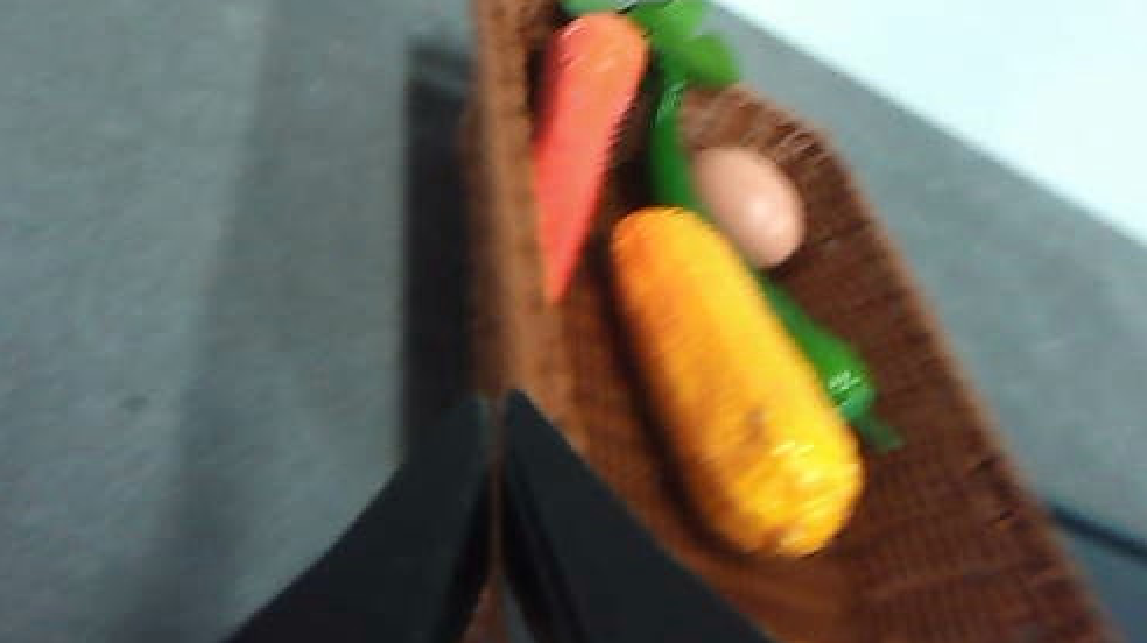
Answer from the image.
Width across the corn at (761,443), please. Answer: 0.048 m
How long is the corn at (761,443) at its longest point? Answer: 0.128 m
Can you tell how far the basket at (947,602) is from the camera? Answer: 0.322 m
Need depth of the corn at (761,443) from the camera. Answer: 0.295 m
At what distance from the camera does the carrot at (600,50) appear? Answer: 0.405 m
